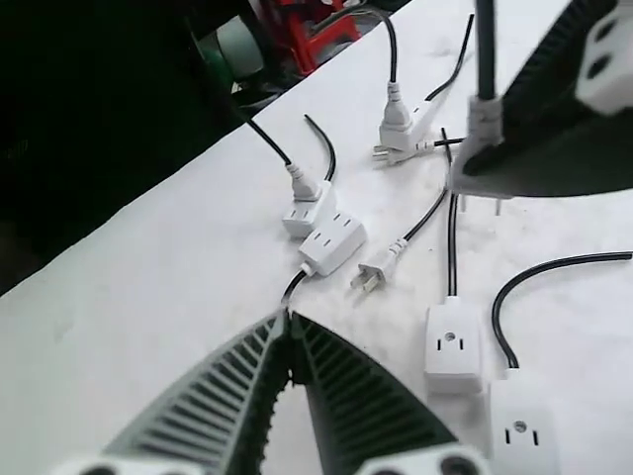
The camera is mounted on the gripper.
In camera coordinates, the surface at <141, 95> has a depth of 546 mm.
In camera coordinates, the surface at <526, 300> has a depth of 268 mm.
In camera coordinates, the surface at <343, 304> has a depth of 316 mm.
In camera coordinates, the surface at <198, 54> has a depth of 592 mm.
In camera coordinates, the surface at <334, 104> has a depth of 484 mm.
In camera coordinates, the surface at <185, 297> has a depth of 383 mm.
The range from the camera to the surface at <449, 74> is 442 mm.
